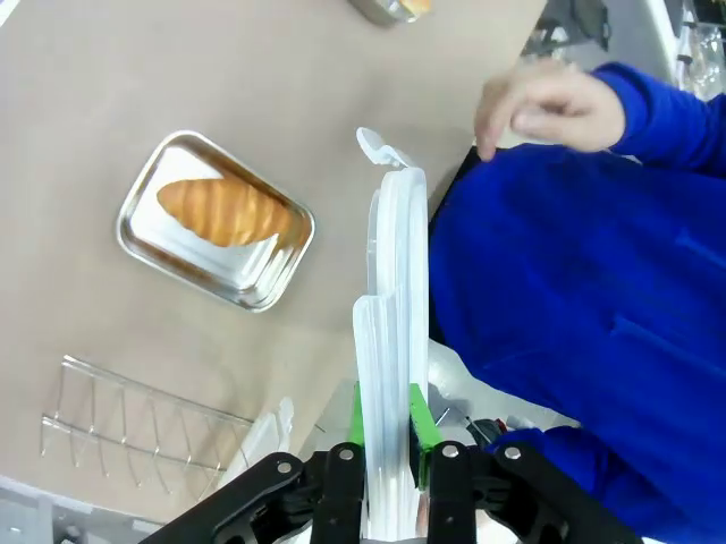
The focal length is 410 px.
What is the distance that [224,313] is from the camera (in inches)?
18.05

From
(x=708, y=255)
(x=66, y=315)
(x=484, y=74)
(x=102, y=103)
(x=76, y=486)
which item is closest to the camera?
(x=708, y=255)

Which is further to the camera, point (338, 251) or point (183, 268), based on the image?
point (338, 251)

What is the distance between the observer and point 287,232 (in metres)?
0.46

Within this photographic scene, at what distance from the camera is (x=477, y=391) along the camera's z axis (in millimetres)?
2393

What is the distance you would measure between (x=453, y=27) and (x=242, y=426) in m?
0.64

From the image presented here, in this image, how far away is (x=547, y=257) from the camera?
42.6 cm

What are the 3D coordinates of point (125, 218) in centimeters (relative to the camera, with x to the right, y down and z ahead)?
(-24.0, -6.5, 36.6)

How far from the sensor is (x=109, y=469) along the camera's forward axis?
1.358ft

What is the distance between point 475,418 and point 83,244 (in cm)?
250.9

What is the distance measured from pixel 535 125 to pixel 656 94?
14.2cm

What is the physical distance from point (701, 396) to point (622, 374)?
0.288 feet

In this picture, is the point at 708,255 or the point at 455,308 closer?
the point at 708,255

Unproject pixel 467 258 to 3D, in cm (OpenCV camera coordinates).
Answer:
(13.6, -3.1, 52.0)

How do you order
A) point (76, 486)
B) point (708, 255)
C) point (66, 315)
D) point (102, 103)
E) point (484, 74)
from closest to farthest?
point (708, 255)
point (102, 103)
point (66, 315)
point (76, 486)
point (484, 74)

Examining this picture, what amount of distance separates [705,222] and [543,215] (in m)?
0.19

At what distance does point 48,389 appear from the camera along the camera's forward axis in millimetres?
354

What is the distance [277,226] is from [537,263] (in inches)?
11.45

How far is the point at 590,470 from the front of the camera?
38.2 cm

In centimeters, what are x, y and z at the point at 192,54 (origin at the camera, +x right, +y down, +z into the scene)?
(-17.7, -23.6, 35.6)

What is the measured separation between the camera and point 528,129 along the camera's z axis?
28.2cm

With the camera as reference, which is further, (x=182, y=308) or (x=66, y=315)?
(x=182, y=308)

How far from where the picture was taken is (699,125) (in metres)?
0.30
